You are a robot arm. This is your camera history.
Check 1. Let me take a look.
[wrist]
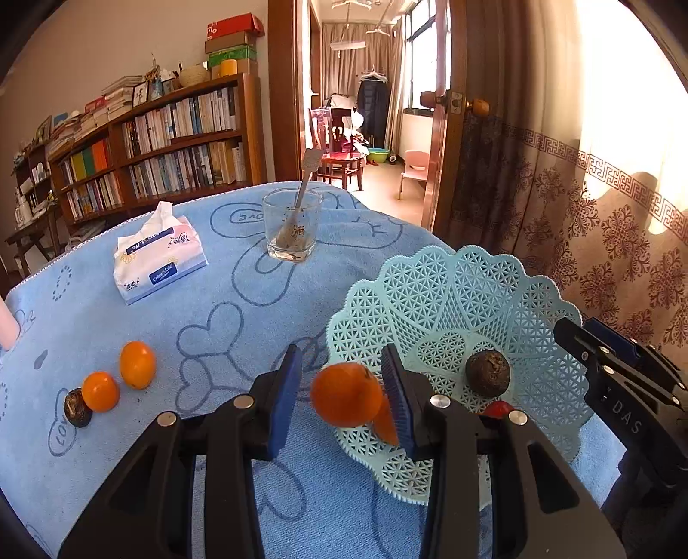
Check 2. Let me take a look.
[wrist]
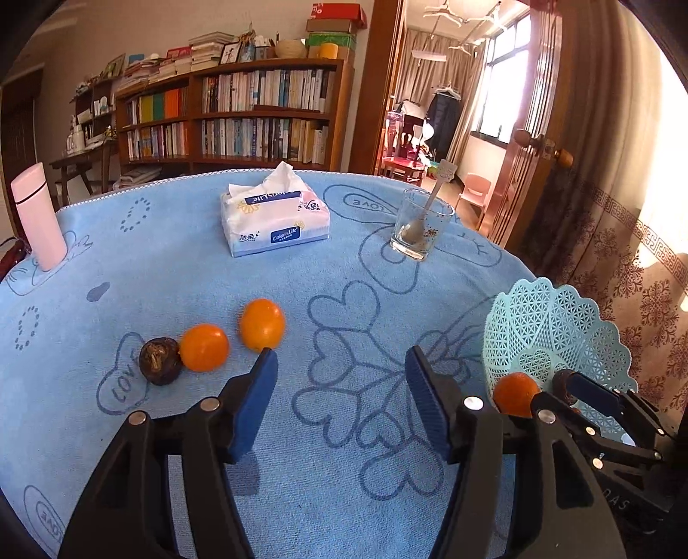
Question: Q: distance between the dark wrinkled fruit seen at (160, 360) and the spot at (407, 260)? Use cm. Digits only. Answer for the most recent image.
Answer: 29.0

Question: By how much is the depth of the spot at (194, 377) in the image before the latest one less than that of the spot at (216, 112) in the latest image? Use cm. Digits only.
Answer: 86.1

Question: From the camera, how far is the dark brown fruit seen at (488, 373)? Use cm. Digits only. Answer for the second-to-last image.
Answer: 17.0

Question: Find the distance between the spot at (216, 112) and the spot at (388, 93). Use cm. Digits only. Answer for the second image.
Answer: 89.5

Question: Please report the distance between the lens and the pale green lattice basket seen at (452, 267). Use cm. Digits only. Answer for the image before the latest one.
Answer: 23.3

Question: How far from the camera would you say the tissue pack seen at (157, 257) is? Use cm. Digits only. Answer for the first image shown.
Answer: 26.2

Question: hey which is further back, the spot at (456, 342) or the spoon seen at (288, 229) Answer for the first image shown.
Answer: spoon seen at (288, 229)

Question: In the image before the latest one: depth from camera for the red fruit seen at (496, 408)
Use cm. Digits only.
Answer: 15.0

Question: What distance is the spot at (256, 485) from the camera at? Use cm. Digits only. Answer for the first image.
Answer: 13.4

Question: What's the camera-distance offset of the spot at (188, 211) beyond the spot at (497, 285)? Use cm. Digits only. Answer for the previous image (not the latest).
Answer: 17.0

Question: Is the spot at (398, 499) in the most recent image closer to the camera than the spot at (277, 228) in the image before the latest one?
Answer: yep

